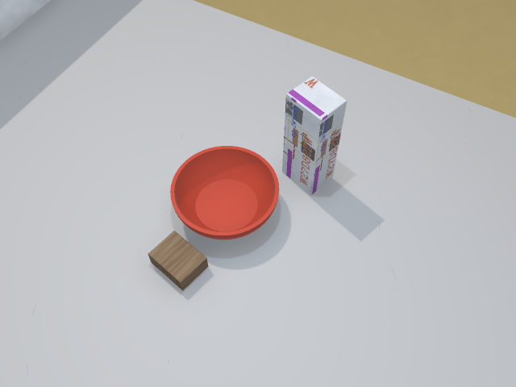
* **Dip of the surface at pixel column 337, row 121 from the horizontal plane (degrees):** 90°
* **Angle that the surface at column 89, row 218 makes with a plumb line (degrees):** 90°
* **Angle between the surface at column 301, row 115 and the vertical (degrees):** 0°
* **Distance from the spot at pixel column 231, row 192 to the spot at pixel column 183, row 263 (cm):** 12.7 cm
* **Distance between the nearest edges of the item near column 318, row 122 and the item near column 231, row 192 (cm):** 2.7 cm
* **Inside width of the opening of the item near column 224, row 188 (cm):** 12.7 cm
